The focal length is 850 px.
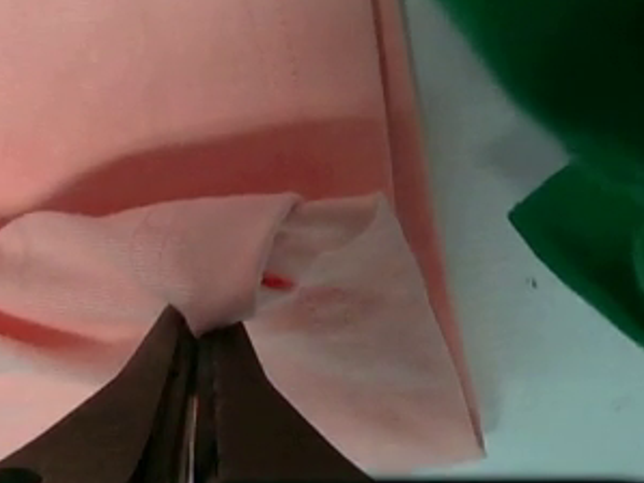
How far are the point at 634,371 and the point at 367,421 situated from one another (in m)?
0.07

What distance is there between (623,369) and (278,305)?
92mm

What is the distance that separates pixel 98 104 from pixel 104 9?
0.02 metres

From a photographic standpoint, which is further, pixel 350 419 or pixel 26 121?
pixel 350 419

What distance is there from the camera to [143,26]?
0.17 metres

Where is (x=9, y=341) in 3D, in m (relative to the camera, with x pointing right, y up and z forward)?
(-0.071, -0.023, 0.185)

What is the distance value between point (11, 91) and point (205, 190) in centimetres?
4.8

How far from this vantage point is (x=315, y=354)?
0.19 meters

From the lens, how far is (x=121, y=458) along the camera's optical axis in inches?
3.12

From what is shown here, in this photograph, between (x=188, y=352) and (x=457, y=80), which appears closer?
(x=188, y=352)

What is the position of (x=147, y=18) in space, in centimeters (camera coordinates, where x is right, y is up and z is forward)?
(-3.6, 4.6, 17.1)

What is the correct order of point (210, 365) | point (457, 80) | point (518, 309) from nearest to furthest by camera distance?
point (210, 365) → point (457, 80) → point (518, 309)

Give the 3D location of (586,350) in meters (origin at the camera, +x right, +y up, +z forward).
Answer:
(0.063, -0.026, 0.209)

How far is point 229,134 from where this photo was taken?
0.18 metres

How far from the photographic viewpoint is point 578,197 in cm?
14.1

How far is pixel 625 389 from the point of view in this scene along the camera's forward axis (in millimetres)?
214

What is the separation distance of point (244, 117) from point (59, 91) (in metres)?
0.04

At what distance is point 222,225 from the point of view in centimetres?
15.4

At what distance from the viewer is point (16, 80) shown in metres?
0.18

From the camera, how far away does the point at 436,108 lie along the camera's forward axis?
179 mm

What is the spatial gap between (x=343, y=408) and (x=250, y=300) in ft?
0.23

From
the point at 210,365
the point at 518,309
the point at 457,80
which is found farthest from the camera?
the point at 518,309

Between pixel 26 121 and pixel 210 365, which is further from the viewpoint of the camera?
pixel 26 121
